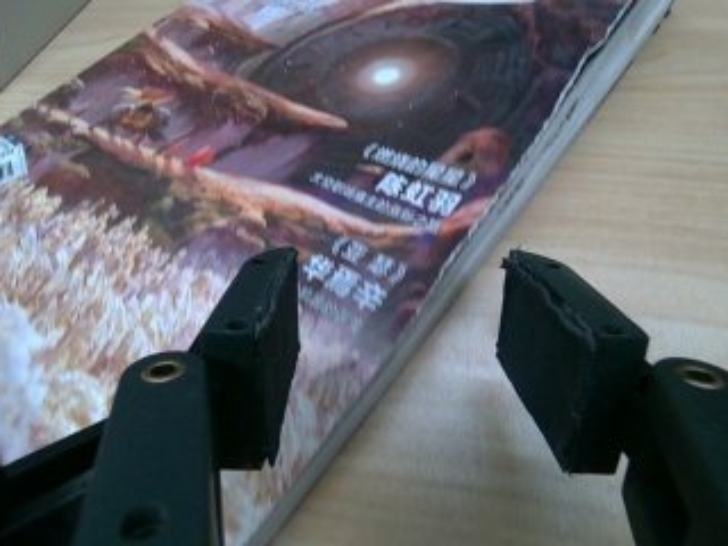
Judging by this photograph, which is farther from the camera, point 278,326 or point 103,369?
point 103,369

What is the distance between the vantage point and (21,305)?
14.4 centimetres

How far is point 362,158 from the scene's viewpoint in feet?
0.500

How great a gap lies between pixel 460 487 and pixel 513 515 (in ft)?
0.040

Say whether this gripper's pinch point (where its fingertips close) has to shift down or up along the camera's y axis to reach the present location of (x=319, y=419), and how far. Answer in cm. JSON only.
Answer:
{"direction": "down", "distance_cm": 2.6}

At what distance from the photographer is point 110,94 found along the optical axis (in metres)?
0.196

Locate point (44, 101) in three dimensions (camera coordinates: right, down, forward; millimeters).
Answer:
(-132, -71, 201)

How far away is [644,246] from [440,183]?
0.060 meters

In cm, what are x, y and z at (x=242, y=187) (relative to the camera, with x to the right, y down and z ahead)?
(-3.8, -2.7, 15.6)

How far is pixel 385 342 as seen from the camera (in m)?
0.115

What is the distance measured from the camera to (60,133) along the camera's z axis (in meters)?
0.187

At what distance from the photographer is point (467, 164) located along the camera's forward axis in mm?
138

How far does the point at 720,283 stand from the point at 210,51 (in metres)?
0.199

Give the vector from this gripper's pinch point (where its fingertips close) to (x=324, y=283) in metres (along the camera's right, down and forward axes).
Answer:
(-0.018, -0.004, 0.017)

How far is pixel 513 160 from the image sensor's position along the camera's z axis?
13.2 cm

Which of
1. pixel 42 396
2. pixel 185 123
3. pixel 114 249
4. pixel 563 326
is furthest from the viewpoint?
pixel 185 123

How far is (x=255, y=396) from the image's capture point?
0.237ft

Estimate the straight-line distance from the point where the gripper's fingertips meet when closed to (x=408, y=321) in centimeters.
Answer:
0.7

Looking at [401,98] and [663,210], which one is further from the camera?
[401,98]

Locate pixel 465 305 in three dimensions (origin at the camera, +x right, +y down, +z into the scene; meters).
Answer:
(0.027, 0.009, 0.134)

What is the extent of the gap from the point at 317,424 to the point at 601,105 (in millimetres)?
142

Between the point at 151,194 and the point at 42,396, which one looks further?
the point at 151,194

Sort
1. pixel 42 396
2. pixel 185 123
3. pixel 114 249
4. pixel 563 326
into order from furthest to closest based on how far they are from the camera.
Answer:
pixel 185 123
pixel 114 249
pixel 42 396
pixel 563 326

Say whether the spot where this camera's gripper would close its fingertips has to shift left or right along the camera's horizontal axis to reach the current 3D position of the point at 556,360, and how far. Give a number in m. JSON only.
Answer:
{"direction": "right", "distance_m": 0.022}

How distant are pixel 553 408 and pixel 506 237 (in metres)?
0.075

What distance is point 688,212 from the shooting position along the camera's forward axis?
0.141 meters
